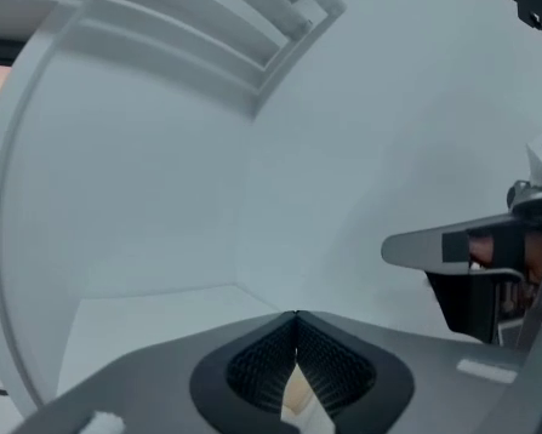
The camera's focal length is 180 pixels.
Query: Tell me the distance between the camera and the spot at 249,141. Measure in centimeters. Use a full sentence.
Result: From where the picture was taken, the spot at 249,141 is about 88.3 centimetres away.
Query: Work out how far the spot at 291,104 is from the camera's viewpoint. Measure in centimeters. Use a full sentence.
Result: From where the picture was taken, the spot at 291,104 is about 70.0 centimetres away.
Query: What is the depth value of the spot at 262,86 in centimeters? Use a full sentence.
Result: The spot at 262,86 has a depth from the camera of 89.5 centimetres.
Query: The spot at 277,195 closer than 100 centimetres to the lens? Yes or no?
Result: Yes.
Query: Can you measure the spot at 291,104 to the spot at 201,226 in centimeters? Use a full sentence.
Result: Taking depth into account, the spot at 291,104 and the spot at 201,226 are 62.1 centimetres apart.
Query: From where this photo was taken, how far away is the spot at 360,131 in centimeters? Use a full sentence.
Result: The picture puts the spot at 360,131 at a depth of 46.3 centimetres.
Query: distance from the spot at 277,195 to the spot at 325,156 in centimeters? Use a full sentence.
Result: A string stretched from the spot at 277,195 to the spot at 325,156 would measure 23.1 centimetres.
